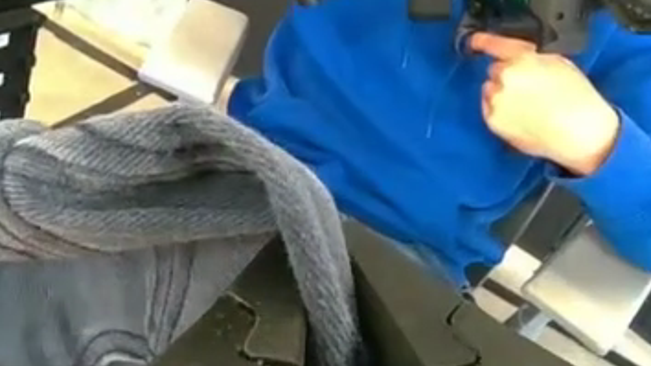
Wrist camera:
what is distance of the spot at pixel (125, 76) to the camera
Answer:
211.9 cm.
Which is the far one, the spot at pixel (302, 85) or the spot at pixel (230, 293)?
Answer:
The spot at pixel (302, 85).
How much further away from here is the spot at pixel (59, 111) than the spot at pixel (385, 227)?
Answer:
106.4 cm.
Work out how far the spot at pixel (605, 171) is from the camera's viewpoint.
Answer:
52.4 cm.
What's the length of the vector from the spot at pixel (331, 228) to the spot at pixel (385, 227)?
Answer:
65.5 cm.
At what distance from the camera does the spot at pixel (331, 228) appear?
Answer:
8.7 cm.
